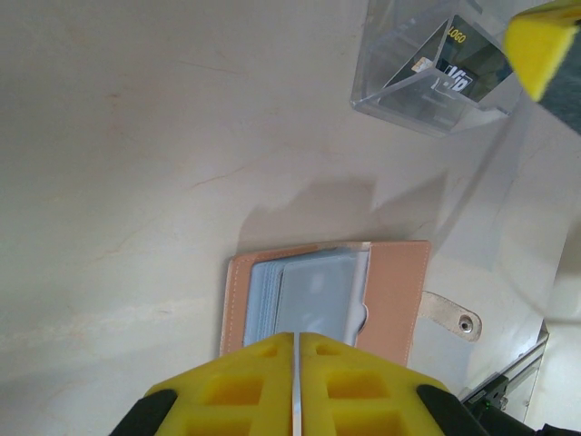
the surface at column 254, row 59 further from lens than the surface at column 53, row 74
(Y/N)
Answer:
Y
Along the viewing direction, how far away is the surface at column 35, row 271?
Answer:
approx. 12.3 cm
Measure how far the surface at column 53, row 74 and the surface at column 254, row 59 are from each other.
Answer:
approx. 7.8 cm
